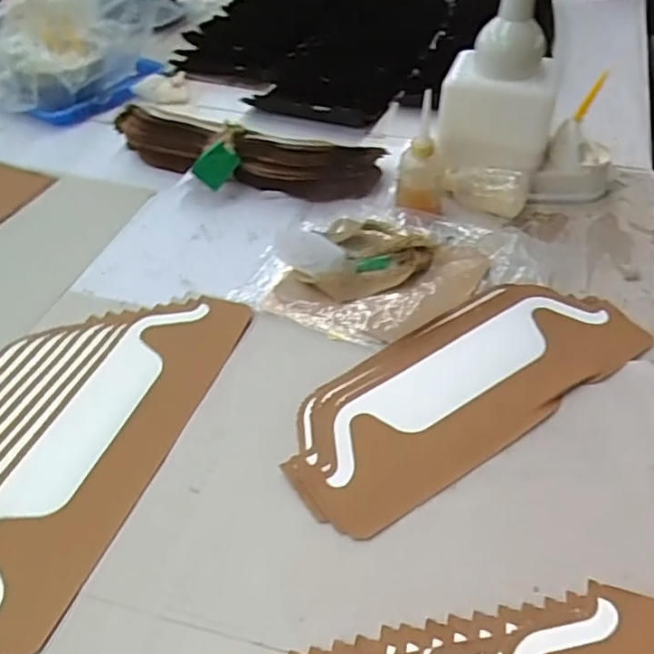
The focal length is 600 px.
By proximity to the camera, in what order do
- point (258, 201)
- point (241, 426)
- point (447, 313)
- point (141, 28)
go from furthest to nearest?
point (141, 28) > point (258, 201) > point (447, 313) > point (241, 426)

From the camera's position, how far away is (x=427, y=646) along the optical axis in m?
0.457

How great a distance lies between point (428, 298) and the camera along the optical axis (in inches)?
28.19

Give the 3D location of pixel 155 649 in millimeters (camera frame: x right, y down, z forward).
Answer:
(-136, 255, 470)

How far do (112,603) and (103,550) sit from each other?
0.052 metres

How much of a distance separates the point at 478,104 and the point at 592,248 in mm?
250

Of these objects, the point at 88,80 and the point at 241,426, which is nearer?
the point at 241,426

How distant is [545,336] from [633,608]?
0.988ft

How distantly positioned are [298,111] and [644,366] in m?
0.764

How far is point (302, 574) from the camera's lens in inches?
19.85

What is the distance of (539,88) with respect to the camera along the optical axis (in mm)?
795

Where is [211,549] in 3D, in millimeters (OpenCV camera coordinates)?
(-103, 197, 527)

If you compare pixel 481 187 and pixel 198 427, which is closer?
pixel 198 427

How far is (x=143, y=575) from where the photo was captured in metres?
0.518

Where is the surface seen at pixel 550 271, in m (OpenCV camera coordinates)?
(0.283, -0.070, 0.752)

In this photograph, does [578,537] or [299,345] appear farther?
[299,345]

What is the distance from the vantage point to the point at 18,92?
1.111 m

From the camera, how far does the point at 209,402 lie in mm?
655

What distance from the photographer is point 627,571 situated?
485 mm

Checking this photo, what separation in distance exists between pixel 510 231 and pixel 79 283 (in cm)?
57.4

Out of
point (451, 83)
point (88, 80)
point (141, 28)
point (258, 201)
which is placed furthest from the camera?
point (141, 28)

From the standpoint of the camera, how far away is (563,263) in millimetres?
762

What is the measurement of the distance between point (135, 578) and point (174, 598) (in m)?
0.044
